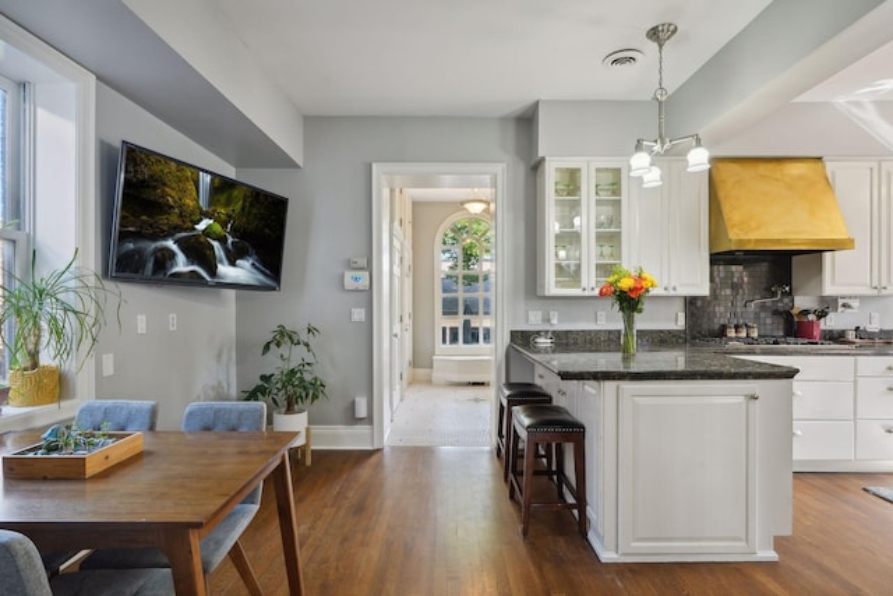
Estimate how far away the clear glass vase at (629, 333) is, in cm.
265.2
